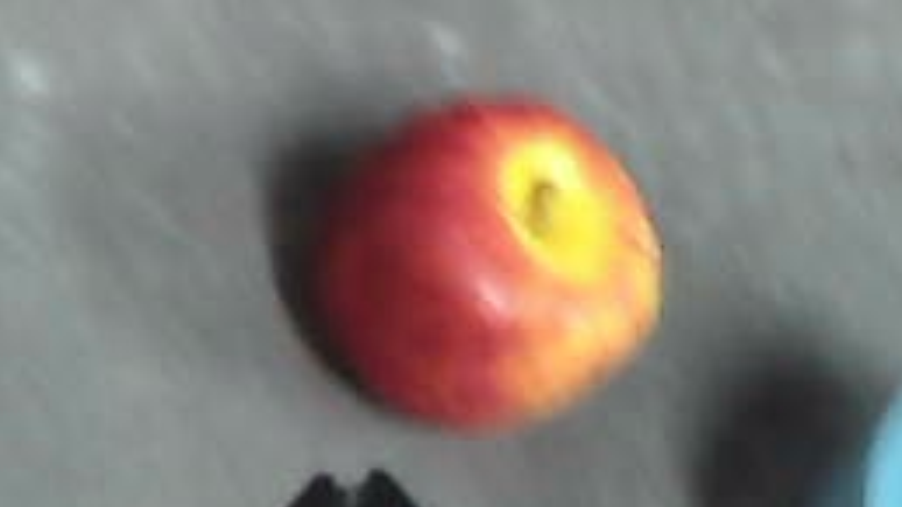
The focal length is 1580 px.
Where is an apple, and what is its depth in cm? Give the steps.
Location: (487, 263)
Opposite edges: (344, 365), (621, 163)
Size in the image = √((621 − 344)² + (365 − 163)²) = 343 px
Real size ≈ 7.8 cm
Depth = focal length × real size ÷ size in the image = 1580 × 7.8 ÷ 343 = 35.9 cm
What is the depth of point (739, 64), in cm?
50.2
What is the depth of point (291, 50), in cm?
41.5
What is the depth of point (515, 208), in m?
0.34
